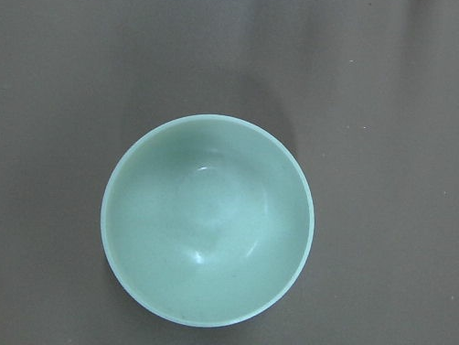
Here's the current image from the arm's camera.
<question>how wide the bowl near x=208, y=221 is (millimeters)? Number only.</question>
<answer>134</answer>
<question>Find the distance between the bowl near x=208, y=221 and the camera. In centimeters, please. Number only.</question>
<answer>32</answer>
